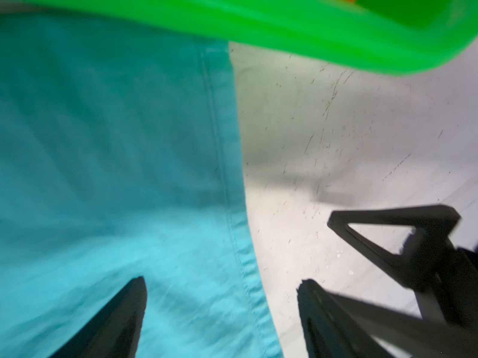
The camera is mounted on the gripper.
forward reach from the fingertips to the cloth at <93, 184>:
4 cm
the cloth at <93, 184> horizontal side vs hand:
left
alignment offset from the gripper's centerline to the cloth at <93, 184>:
left 8 cm, up 3 cm
